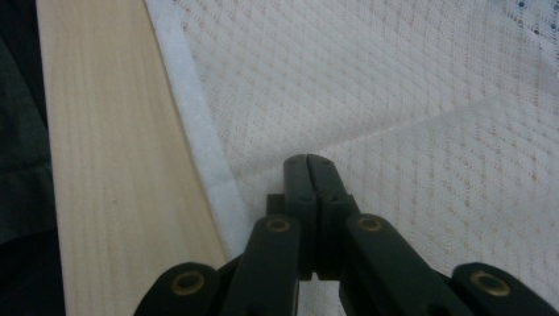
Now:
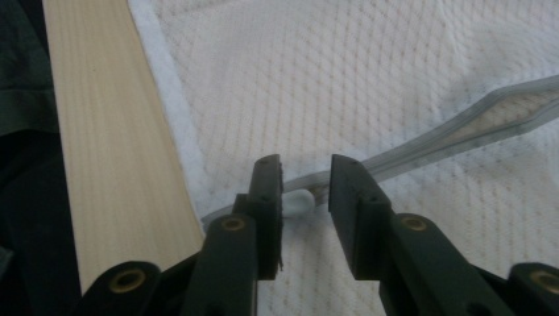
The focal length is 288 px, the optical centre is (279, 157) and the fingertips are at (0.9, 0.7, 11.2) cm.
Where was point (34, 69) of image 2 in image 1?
[25, 138]
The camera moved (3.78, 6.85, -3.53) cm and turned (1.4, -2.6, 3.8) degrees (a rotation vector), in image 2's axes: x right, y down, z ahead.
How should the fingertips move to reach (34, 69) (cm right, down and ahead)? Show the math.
Match in image 1: (25, 138)
Lens distortion: small
With the camera's turn undone = (25, 138) rotated by (-1.4, 2.6, -3.8) degrees = (47, 161)
Disparity in y = 161 - 69 = 92 px
Pixels from centre = 161 - 157 = 4 px
Depth = (focal length × move down - pixels from centre × move ahead) / disparity = (288 × 6.85 - 4 × (-3.53)) / 92 = (1972.8 - (-14.12)) / 92 = 1986.92 / 92 = 21.6 cm
Right of the camera ≈ -18.5 cm
Down from the camera ≈ -6.7 cm
Offset = (right, down, depth) - fingertips = (-18.5, -6.7, 21.6) - (0.9, 0.7, 11.2) = (-19.4, -7.4, 10.4) cm
Between the fingers? no
